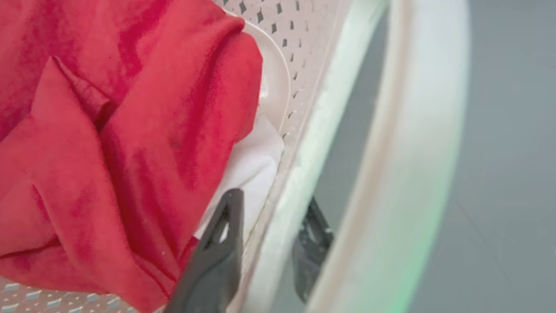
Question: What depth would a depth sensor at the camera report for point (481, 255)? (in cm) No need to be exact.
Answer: about 20 cm

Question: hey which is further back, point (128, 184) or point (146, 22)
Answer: point (146, 22)

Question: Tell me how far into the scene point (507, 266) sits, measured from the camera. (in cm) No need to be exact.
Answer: about 20 cm

